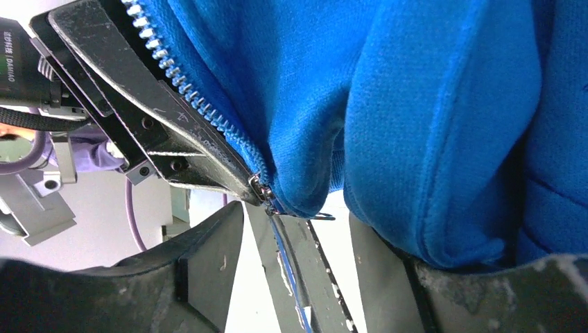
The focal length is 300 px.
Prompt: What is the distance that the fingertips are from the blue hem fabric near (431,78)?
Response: approximately 102 millimetres

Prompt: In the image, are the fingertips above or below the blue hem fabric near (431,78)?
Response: below

